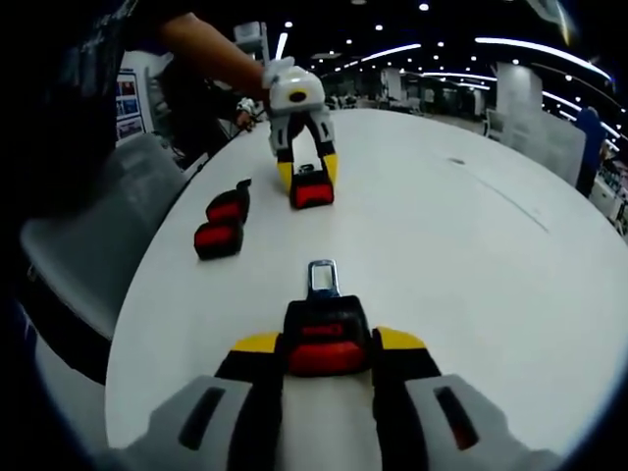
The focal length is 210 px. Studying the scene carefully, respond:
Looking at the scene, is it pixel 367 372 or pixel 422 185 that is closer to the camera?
pixel 367 372

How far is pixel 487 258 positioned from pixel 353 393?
171 millimetres

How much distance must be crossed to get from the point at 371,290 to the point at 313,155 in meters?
0.370

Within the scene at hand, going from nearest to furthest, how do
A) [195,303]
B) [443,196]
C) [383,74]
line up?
[195,303], [443,196], [383,74]

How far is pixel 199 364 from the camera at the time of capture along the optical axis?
11.1cm

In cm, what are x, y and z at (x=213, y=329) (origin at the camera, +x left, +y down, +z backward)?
(8.3, 6.9, -13.5)

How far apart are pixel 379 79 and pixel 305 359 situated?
6.593m

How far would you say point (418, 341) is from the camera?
8.1 cm

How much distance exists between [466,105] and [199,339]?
257.74 inches

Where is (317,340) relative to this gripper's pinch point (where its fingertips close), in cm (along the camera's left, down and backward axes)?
(0.6, -0.9, 2.5)

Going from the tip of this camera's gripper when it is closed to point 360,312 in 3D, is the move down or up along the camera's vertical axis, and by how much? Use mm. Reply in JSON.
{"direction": "up", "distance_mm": 19}

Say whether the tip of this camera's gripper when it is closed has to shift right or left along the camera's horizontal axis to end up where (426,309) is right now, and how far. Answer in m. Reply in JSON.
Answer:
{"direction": "right", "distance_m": 0.072}

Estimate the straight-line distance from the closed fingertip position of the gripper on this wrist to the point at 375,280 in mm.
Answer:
59

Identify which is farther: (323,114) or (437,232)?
(323,114)

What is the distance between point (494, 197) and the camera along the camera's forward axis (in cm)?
23.8

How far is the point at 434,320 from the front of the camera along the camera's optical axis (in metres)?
0.122

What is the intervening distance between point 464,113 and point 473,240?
633.1 centimetres

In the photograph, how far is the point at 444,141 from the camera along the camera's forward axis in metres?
0.505

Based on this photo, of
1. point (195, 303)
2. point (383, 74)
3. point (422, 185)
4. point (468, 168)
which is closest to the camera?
point (195, 303)

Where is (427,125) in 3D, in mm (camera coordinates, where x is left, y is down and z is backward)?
(-491, -531, -753)

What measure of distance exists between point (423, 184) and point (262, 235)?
23.8 cm

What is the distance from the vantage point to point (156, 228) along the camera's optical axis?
0.294 m

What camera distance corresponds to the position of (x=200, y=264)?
0.195 metres

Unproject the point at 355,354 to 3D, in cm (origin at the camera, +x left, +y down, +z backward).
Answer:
(-1.8, 5.9, -9.4)

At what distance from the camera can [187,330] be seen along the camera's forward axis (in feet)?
0.437

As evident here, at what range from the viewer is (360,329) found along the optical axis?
4.15 inches

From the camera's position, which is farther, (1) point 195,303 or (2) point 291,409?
(1) point 195,303
